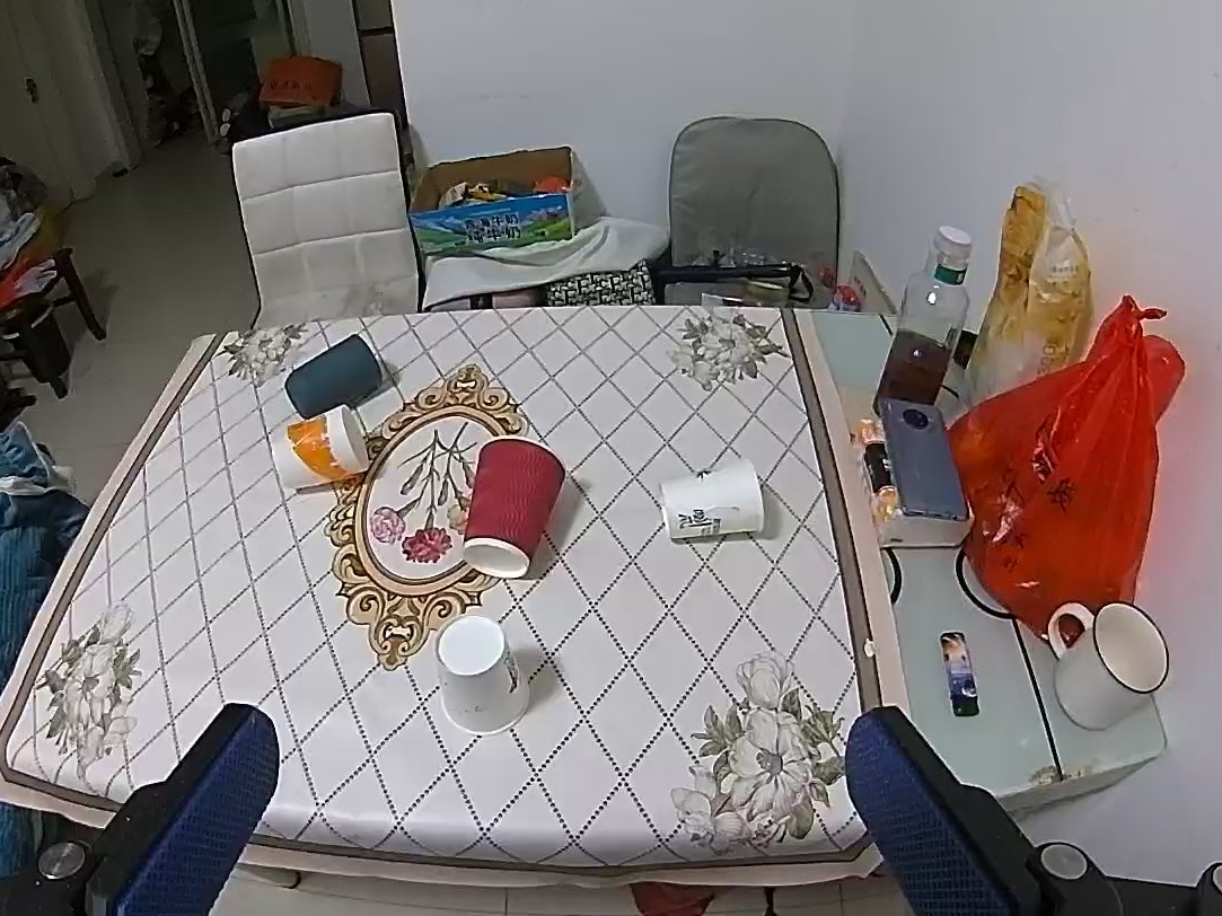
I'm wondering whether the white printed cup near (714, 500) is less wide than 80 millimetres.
Yes.
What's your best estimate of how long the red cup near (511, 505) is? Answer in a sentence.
Based on the photo, the length of the red cup near (511, 505) is estimated at 132 millimetres.
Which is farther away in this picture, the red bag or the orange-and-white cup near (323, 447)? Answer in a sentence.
Between the red bag and the orange-and-white cup near (323, 447), the more distant from the lens is the orange-and-white cup.
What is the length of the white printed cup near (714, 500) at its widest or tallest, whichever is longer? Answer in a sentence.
The longest side of the white printed cup near (714, 500) is approximately 96 millimetres.
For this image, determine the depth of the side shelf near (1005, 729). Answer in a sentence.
The distance from the camera to the side shelf is 518 millimetres.
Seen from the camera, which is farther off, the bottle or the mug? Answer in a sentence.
Of the bottle and the mug, the one sitting further away is the bottle.
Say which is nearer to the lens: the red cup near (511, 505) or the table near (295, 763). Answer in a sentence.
Of the red cup near (511, 505) and the table, the lower depth value goes to the table.
